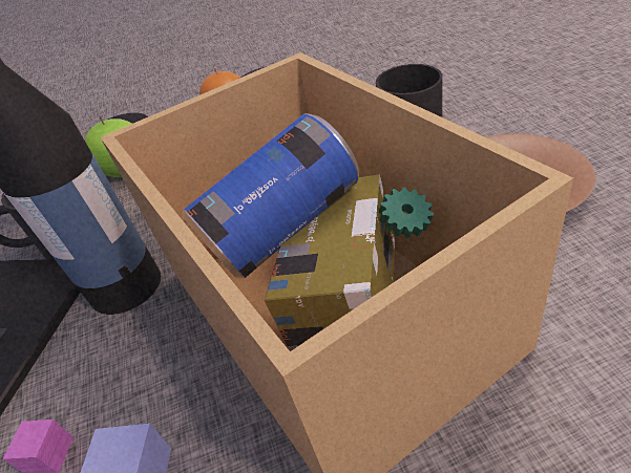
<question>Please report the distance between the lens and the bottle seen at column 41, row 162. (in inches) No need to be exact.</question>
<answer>16 in.</answer>
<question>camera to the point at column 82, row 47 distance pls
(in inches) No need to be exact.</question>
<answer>46 in.</answer>
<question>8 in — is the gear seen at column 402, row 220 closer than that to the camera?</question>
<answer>No.</answer>
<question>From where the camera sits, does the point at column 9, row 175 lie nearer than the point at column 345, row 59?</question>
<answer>Yes.</answer>
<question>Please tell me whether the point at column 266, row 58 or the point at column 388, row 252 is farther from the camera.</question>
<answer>The point at column 266, row 58.</answer>
